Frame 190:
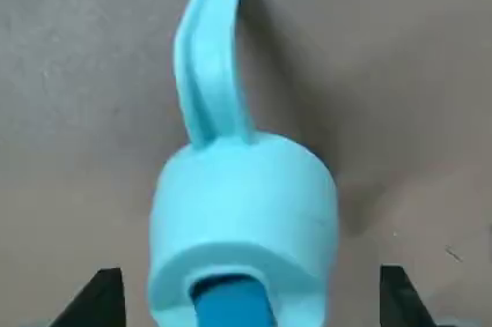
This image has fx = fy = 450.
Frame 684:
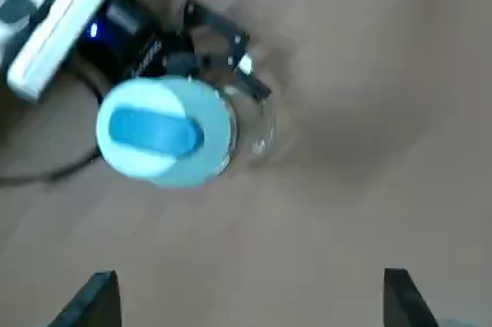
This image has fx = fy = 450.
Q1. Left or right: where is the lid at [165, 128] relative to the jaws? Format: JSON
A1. {"answer": "left"}

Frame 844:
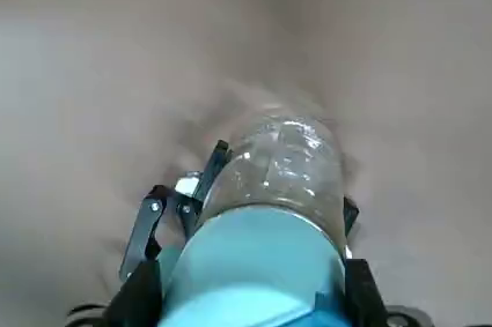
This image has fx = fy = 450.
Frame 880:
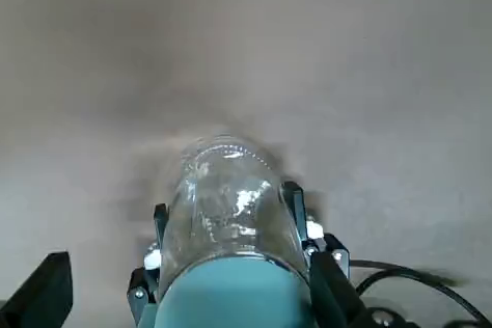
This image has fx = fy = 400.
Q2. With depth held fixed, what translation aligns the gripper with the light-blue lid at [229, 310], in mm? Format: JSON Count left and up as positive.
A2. {"left_mm": -14, "up_mm": -10}

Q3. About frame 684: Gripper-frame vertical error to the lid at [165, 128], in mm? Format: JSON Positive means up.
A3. {"up_mm": 40}

